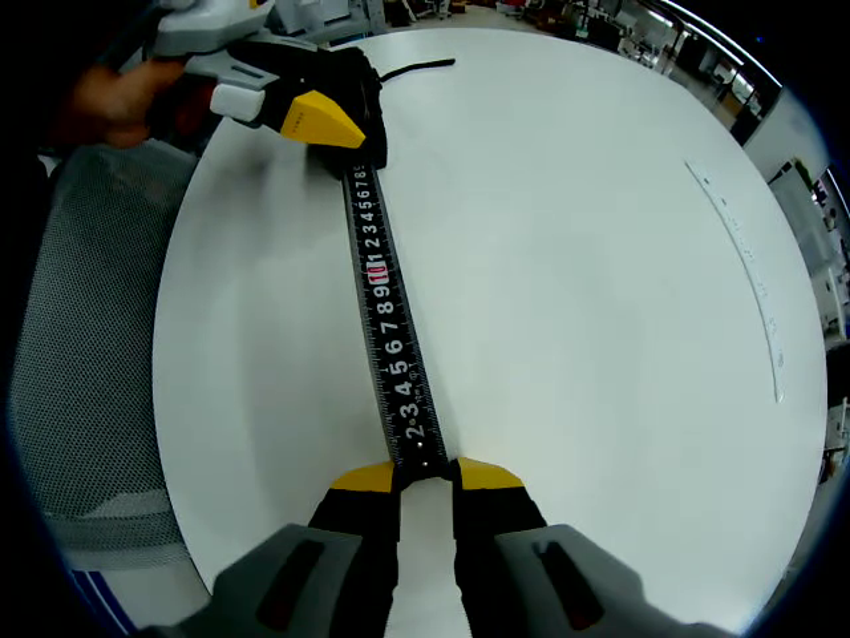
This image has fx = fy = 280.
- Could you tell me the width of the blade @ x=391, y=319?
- 0.8 inches
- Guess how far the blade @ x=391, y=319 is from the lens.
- 4.9 inches
